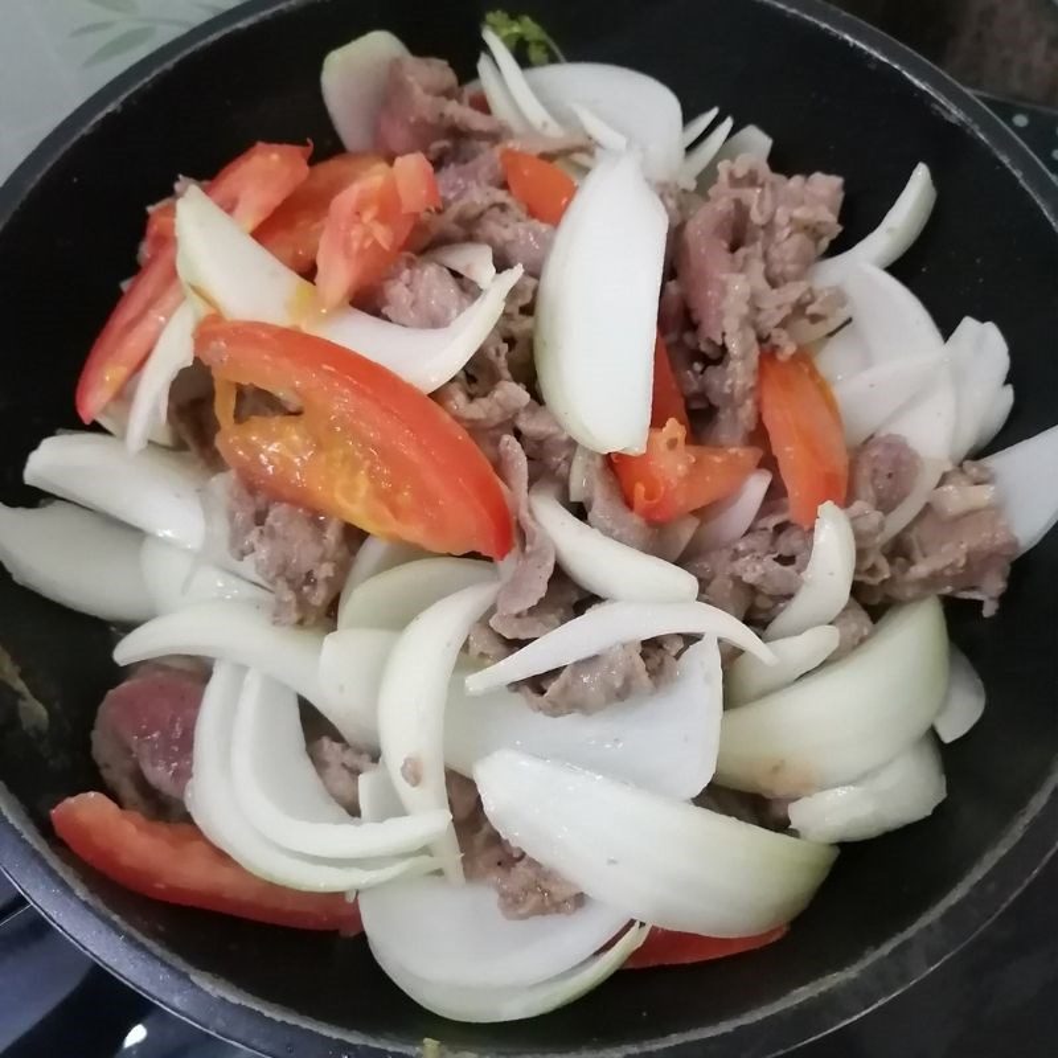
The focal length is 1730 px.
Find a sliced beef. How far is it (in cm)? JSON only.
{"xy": [291, 552], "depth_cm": 34.4}
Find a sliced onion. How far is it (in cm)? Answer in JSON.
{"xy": [651, 848], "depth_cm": 31.9}
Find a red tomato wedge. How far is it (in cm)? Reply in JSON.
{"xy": [352, 441], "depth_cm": 33.4}
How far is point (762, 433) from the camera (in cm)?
36.4
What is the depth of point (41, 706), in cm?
35.9
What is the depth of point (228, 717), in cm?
34.8
